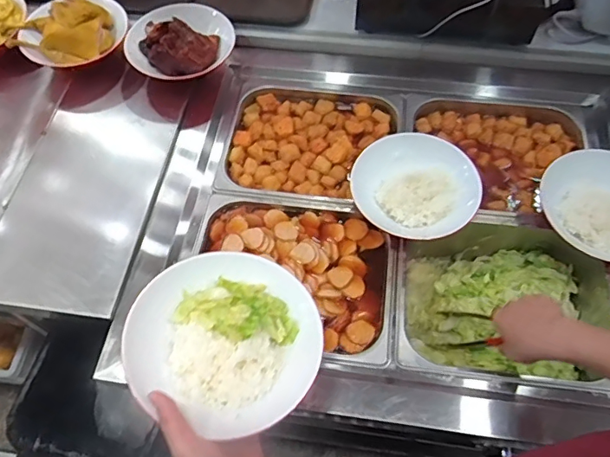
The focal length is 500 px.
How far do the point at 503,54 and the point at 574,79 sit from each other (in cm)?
14.2

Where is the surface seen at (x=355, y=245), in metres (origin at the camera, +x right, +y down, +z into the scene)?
(0.082, 0.027, 0.813)

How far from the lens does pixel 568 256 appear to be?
84.4 centimetres

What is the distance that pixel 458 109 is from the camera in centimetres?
96.6

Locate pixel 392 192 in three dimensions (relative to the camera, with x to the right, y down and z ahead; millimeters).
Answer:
(139, -57, 800)

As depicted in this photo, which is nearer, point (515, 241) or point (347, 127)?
point (515, 241)

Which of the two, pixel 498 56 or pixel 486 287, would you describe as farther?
pixel 498 56

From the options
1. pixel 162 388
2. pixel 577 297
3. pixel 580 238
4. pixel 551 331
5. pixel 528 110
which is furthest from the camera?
pixel 528 110

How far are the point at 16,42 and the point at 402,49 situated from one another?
2.373 feet

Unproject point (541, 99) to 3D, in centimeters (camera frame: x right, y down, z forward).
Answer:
(45.5, -24.7, 96.8)

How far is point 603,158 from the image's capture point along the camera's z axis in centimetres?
80.6

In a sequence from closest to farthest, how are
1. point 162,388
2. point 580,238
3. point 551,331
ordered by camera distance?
point 162,388 → point 551,331 → point 580,238

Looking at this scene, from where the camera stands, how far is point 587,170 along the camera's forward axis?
808 mm

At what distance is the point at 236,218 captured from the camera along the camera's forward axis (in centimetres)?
84.6

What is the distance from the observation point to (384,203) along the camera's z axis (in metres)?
0.808

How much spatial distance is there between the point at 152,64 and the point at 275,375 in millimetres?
637

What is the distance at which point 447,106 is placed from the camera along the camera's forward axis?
0.965 meters

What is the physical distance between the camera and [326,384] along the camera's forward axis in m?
0.681

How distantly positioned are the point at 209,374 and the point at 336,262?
0.346 meters

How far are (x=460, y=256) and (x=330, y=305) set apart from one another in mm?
287

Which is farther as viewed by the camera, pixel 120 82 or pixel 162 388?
pixel 120 82

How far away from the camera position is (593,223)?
2.536ft

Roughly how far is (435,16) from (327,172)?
440 millimetres
